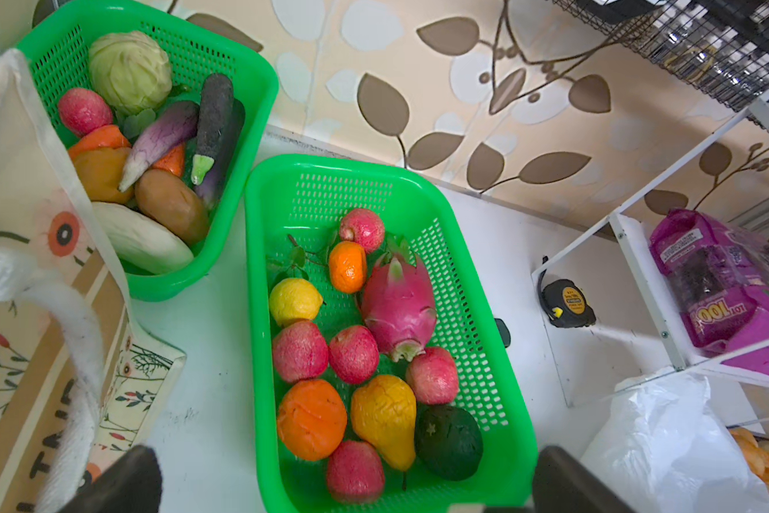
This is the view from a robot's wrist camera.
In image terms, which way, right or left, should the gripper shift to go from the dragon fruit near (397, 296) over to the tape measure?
right
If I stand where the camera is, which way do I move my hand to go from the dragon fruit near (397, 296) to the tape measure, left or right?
right
